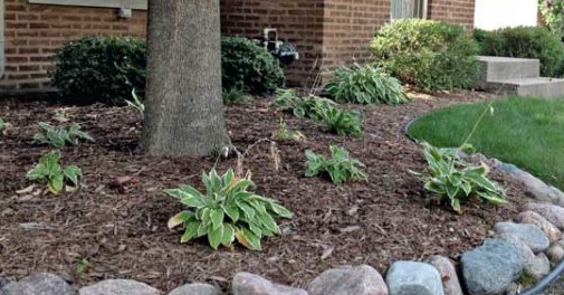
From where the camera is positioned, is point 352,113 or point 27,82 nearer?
point 352,113

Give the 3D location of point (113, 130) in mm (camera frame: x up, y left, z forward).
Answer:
(117, 1124, 5112)

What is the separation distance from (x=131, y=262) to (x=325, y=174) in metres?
1.38

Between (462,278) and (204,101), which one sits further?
(204,101)

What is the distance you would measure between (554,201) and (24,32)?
205 inches

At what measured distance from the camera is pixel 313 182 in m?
3.99

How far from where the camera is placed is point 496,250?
11.1ft

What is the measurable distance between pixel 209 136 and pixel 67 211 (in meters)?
1.01

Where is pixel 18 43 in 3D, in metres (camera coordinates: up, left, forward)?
(1.00, 2.50, 7.31)

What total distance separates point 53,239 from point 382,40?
21.3 ft

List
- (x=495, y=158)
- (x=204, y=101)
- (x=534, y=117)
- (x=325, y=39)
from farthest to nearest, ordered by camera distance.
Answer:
(x=325, y=39), (x=534, y=117), (x=495, y=158), (x=204, y=101)

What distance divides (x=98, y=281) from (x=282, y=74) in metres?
4.76

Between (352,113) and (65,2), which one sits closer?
(352,113)

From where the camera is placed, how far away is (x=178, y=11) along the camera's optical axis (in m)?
4.06

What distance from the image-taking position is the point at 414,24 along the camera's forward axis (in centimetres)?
889

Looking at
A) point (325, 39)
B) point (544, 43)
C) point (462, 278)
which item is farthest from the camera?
point (544, 43)

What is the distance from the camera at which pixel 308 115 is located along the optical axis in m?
5.93

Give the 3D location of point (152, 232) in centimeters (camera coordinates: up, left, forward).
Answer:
(-37, 56, 330)

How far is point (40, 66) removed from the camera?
7515 mm

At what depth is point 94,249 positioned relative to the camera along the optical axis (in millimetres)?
3126

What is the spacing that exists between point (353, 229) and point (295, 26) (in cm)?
568

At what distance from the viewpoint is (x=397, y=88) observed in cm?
761

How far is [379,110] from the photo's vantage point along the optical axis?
6.99 metres
